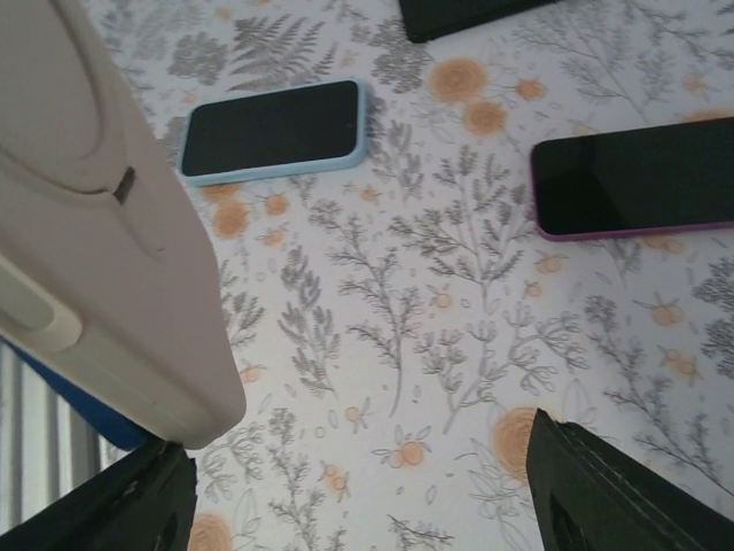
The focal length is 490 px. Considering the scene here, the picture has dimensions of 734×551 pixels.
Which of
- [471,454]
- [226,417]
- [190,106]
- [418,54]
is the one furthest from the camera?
[190,106]

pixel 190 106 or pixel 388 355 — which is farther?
pixel 190 106

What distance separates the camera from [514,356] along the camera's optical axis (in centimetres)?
28.8

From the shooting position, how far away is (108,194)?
9.9 cm

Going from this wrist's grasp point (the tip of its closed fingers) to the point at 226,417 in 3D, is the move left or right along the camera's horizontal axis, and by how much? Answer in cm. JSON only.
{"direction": "left", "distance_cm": 3.0}

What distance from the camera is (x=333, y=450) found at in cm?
29.4

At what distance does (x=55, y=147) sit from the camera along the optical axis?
87 mm

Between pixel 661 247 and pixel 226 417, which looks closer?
pixel 226 417

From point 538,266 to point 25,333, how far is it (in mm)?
281

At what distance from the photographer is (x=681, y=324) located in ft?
0.897

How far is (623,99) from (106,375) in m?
0.356

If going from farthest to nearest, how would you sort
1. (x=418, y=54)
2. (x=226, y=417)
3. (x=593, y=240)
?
(x=418, y=54) → (x=593, y=240) → (x=226, y=417)

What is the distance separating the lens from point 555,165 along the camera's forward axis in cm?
31.8

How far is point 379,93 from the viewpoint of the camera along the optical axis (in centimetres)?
38.2

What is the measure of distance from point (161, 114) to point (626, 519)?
0.459 meters

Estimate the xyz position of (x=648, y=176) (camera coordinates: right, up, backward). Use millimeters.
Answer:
(171, 60, -299)

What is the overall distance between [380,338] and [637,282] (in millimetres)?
155

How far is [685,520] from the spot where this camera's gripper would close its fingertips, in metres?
0.052

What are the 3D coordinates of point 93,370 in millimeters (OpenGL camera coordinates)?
(-44, -15, -78)

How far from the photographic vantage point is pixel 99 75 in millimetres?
110

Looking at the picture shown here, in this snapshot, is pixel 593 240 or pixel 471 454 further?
pixel 593 240

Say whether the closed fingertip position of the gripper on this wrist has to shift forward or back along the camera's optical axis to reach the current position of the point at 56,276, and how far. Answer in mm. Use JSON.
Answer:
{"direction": "back", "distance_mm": 20}

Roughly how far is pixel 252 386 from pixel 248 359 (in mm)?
18

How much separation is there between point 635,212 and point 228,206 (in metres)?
0.280

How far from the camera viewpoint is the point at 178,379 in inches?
3.57

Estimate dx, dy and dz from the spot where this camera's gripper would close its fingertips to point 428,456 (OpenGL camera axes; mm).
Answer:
(34, -68, -185)

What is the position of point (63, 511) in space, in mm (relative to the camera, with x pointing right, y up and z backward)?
(-39, -30, -62)
